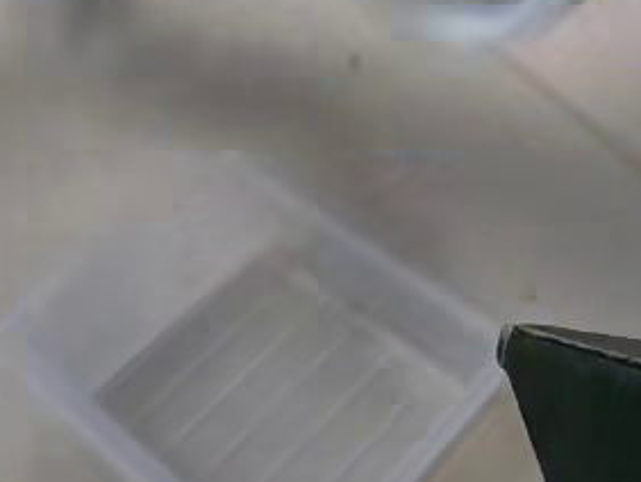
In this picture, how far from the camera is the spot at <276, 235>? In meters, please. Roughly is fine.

I'd say 0.30 meters.

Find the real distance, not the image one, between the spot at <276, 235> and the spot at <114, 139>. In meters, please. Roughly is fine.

Close to 0.08 meters.

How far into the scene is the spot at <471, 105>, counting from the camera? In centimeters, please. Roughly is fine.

That's 35 centimeters.

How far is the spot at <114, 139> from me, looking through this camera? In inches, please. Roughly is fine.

That's 13 inches.

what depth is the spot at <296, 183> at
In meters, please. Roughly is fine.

Maybe 0.32 meters.

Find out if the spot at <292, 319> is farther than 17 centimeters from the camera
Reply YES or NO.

YES

